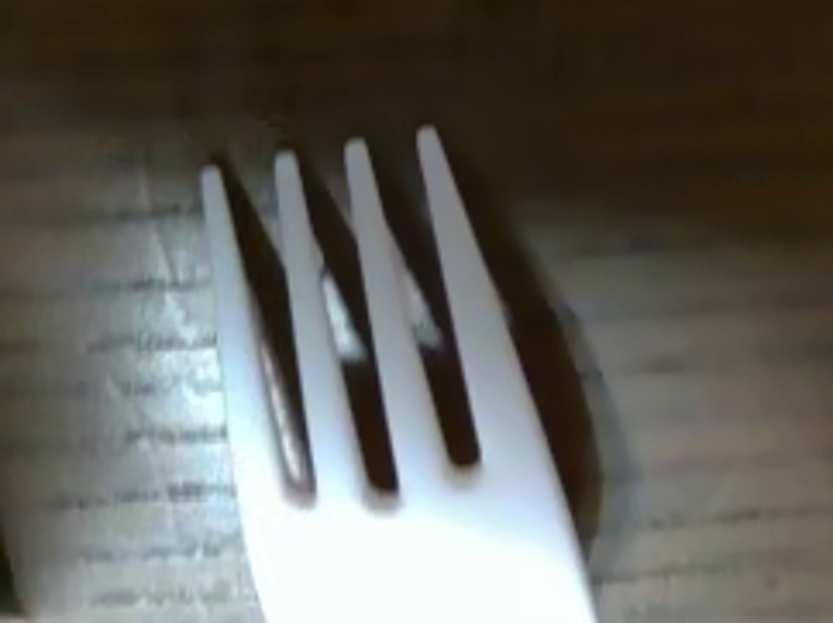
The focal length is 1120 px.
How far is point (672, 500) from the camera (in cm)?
9.4
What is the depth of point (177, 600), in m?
0.100
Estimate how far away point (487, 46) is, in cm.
7.5
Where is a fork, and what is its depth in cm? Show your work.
Pixel: (425, 579)
Edge pixels: (250, 553), (559, 482)
Size in pixels = √((559 − 250)² + (553 − 482)²) = 317 px
Physical size ≈ 2.6 cm
Distance = focal length × physical size / size in pixels = 1120 × 2.6 / 317 = 9.2 cm
